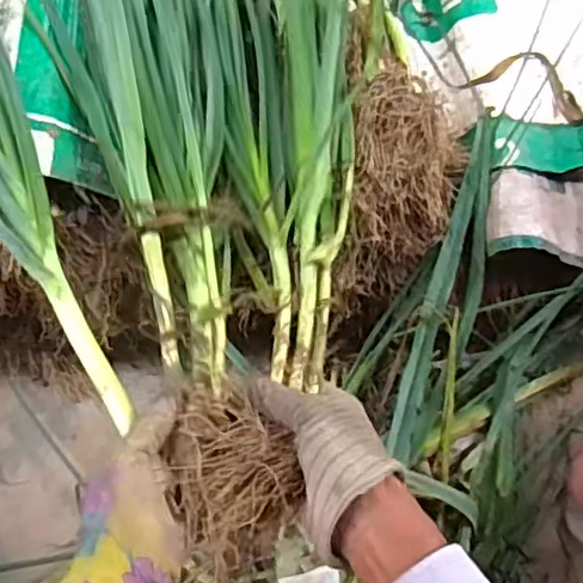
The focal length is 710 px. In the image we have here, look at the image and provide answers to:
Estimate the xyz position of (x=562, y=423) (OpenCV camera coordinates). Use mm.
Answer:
(292, 140, 774)

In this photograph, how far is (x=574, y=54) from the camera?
71.6 centimetres

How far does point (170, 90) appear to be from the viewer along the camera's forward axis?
642 mm

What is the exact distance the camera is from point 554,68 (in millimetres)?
722

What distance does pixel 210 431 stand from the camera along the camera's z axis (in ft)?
1.540

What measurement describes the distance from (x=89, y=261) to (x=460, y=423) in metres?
0.405

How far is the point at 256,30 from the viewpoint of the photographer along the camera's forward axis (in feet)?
2.311

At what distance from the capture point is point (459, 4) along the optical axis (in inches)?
29.61

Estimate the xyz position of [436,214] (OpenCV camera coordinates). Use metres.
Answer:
(0.134, -0.073, 0.655)

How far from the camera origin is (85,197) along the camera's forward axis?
0.664m

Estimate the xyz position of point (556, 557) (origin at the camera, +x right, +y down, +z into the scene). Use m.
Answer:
(0.265, 0.265, 0.727)

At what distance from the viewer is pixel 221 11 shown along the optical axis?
710mm

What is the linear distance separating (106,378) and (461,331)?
1.135 ft

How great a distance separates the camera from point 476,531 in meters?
0.690

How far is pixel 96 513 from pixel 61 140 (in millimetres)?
355
